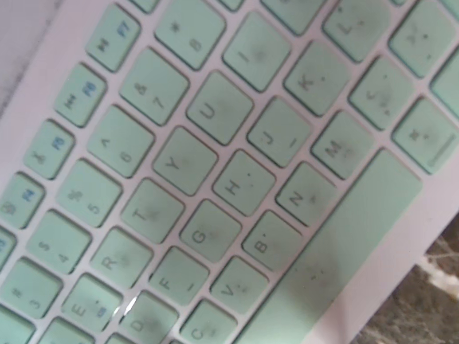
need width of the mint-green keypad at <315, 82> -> 1.5 cm
